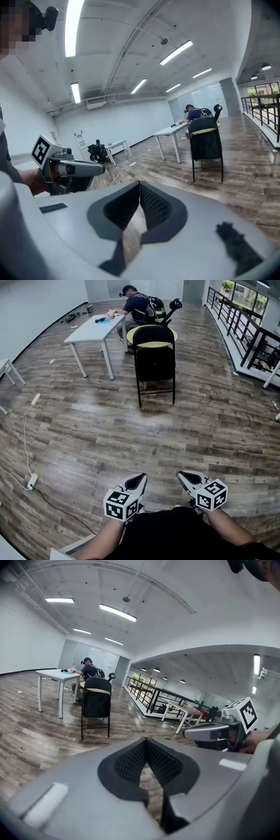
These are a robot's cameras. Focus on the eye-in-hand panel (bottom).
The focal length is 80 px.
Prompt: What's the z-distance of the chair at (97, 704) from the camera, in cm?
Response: Its depth is about 126.0 centimetres.

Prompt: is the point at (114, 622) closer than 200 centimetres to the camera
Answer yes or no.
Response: no

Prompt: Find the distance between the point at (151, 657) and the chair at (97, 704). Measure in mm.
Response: Roughly 3013 millimetres in a straight line.

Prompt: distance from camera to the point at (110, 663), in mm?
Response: Estimated at 5658 millimetres.

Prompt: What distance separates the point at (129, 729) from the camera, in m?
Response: It's about 1.754 metres away.

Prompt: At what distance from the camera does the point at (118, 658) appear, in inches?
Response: Its depth is about 220.7 inches.

